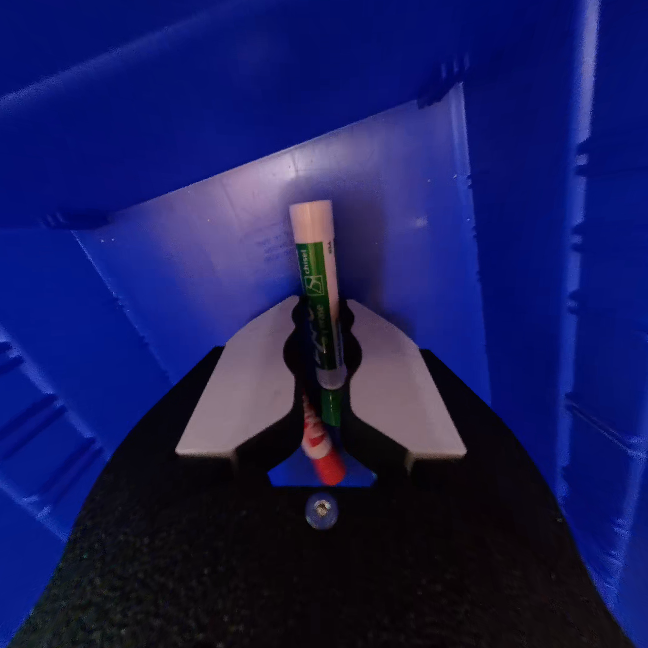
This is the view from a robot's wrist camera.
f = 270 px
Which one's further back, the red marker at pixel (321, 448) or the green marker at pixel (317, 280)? the red marker
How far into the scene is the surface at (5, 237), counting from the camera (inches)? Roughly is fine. about 4 inches
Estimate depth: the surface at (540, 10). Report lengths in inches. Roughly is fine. about 3 inches
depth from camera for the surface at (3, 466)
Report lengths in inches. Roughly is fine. about 3 inches
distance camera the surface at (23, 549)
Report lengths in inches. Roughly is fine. about 3 inches
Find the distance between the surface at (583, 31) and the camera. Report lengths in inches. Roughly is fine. about 3 inches
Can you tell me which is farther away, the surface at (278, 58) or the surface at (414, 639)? the surface at (278, 58)
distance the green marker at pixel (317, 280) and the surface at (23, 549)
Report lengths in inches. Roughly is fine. about 5 inches
